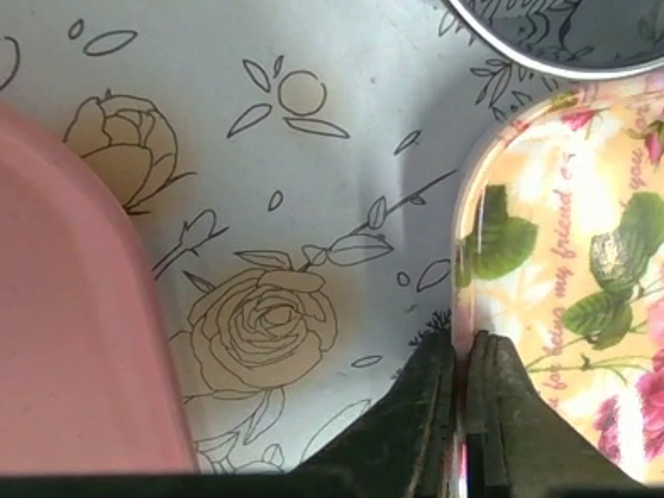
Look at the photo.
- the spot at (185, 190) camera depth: 12.4 cm
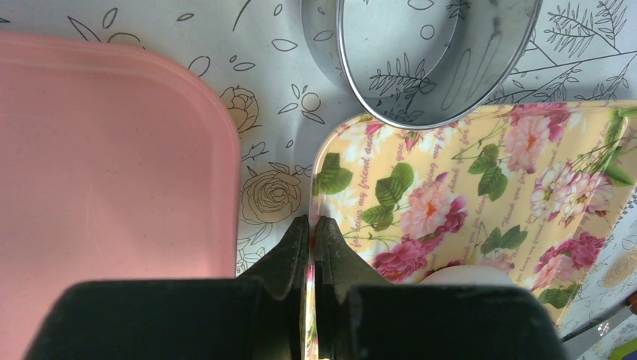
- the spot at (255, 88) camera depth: 11.8 cm
